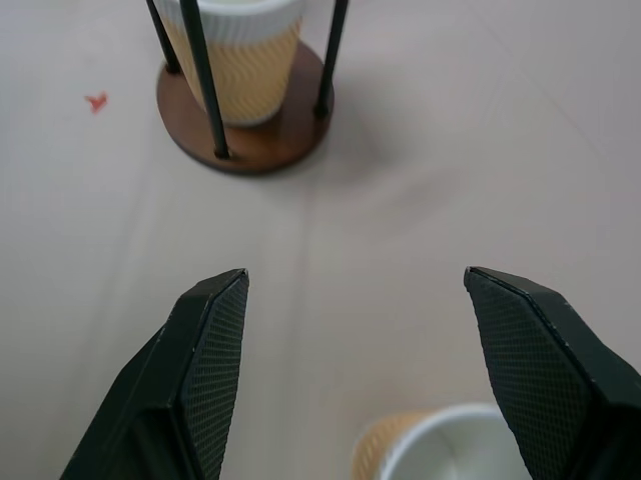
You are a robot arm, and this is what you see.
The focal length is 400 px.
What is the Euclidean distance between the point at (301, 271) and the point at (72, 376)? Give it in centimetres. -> around 12.1 cm
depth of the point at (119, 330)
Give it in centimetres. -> around 19.3 cm
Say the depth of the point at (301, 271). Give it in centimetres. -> around 21.6 cm
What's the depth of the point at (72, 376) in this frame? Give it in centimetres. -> around 18.4 cm
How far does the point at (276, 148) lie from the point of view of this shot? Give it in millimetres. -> around 222 mm
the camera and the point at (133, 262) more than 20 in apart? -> no
